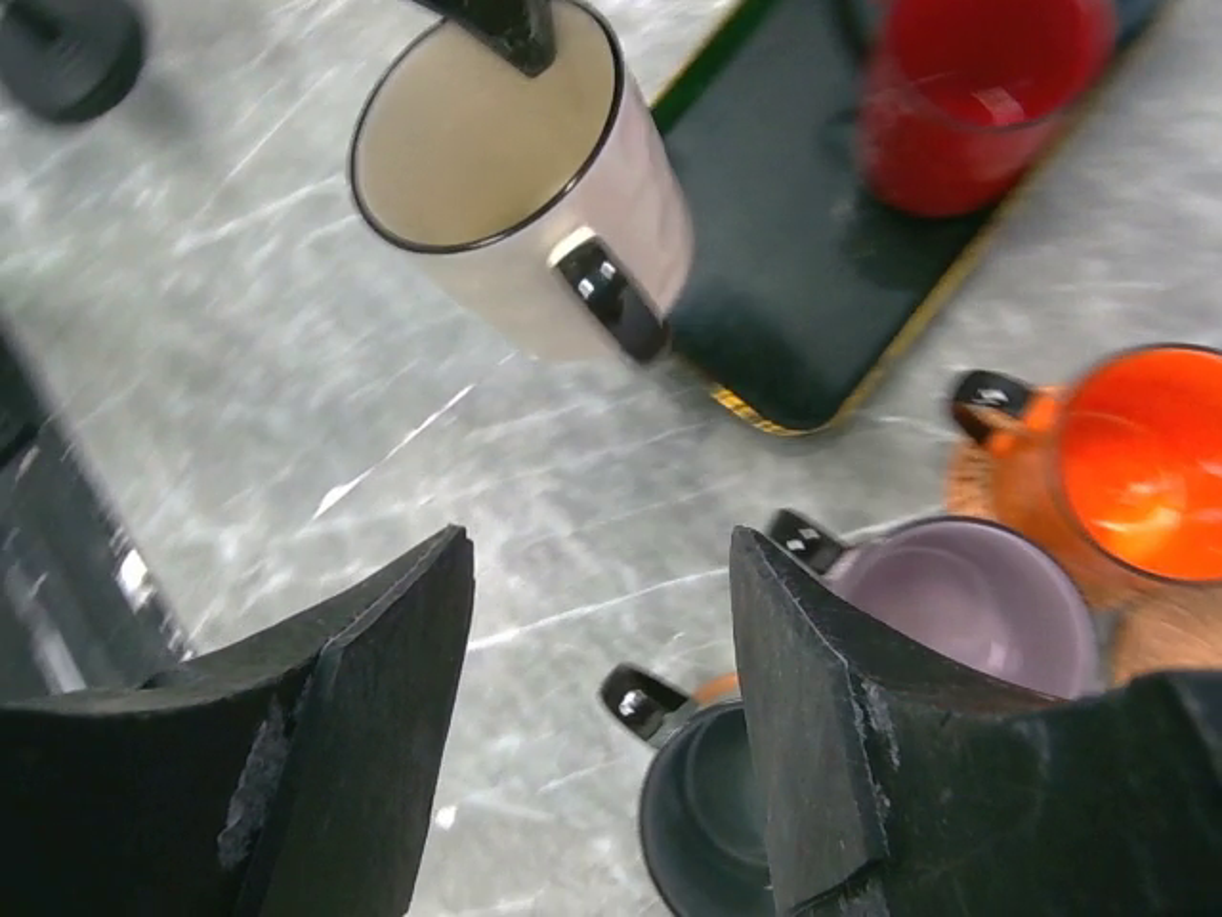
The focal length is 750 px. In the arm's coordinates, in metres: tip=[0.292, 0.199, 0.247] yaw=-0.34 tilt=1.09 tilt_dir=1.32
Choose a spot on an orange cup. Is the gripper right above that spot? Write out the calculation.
Orange cup: pixel (1104, 459)
Spot straight below the gripper: (693, 586)
Gap right in the image ≈ 0.189 m
Gap up in the image ≈ 0.056 m
Image right, in the arm's axes = (cos(yaw), sin(yaw)) = (cos(-0.34), sin(-0.34)) = (0.943, -0.333)
Image up, in the arm's axes = (-sin(yaw), cos(yaw)) = (0.333, 0.943)
Move = gap right × image right + gap up × image up = 0.189 × (0.943, -0.333) + 0.056 × (0.333, 0.943) = (0.197, -0.010) m
Goal = tip + move = (0.292, 0.199) + (0.197, -0.010) = (0.489, 0.189) m
Distance to move = √(0.197² + (-0.010)²) = 0.197 m
Lined up (within 0.02 m)? 0.197 ≥ 0.02, so no
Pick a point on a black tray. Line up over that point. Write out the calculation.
Black tray: pixel (816, 281)
Spot straight below the gripper: (693, 586)
Gap right in the image ≈ 0.065 m
Gap up in the image ≈ 0.155 m
Image right, in the arm's axes = (cos(yaw), sin(yaw)) = (cos(-0.34), sin(-0.34)) = (0.943, -0.333)
Image up, in the arm's axes = (-sin(yaw), cos(yaw)) = (0.333, 0.943)
Move = gap right × image right + gap up × image up = 0.065 × (0.943, -0.333) + 0.155 × (0.333, 0.943) = (0.113, 0.125) m
Goal = tip + move = (0.292, 0.199) + (0.113, 0.125) = (0.405, 0.324) m
Distance to move = √(0.113² + 0.125²) = 0.169 m
Lined up before moving (within 0.02 m)? 0.169 ≥ 0.02, so no
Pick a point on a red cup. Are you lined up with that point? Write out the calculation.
Red cup: pixel (974, 81)
Spot straight below the gripper: (693, 586)
Gap right in the image ≈ 0.144 m
Gap up in the image ≈ 0.242 m
Image right, in the arm's axes = (cos(yaw), sin(yaw)) = (cos(-0.34), sin(-0.34)) = (0.943, -0.333)
Image up, in the arm's axes = (-sin(yaw), cos(yaw)) = (0.333, 0.943)
Move = gap right × image right + gap up × image up = 0.144 × (0.943, -0.333) + 0.242 × (0.333, 0.943) = (0.216, 0.180) m
Goal = tip + move = (0.292, 0.199) + (0.216, 0.180) = (0.508, 0.379) m
Distance to move = √(0.216² + 0.180²) = 0.281 m
Lined up (within 0.02 m)? 0.281 ≥ 0.02, so no
